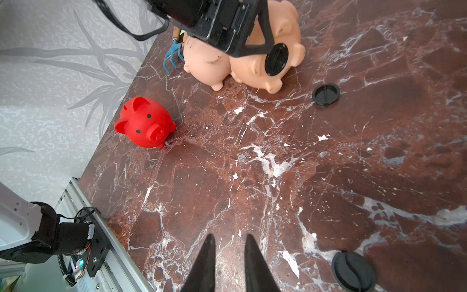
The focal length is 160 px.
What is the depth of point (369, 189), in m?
0.189
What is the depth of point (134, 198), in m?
0.396
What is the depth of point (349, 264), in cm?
17.4
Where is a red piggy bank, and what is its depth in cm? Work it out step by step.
Pixel: (145, 122)
Edge pixels: (123, 107), (166, 136)
Apparent span = √((166 − 123)² + (136 − 107)²) = 52 px
Real span ≈ 10.7 cm
Distance = focal length × real span / apparent span = 160 × 10.7 / 52 = 32.9 cm
